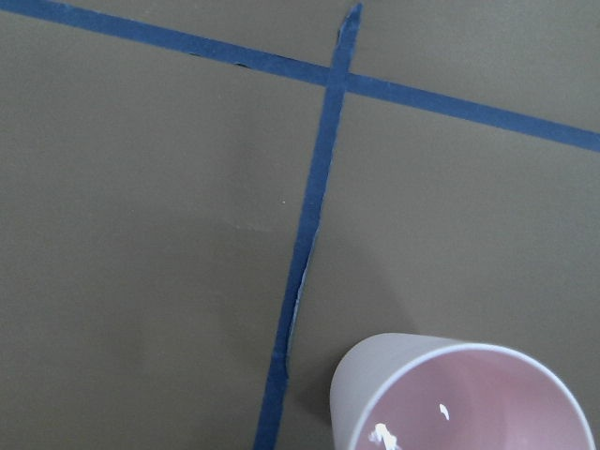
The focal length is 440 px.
The camera is separated from the spot at (491,89) by 22.5 centimetres.
From the lens, the spot at (284,367) is about 20.5 centimetres away.
The distance between the camera and the spot at (371,43) comes out to 22.1 centimetres.
The distance from the camera to the spot at (443,386) is 20.5 centimetres.
The image puts the spot at (52,388) at a depth of 19.4 centimetres.
From where the picture was taken, the spot at (375,16) is about 22.2 centimetres away.
The spot at (233,87) is at a depth of 21.2 centimetres.
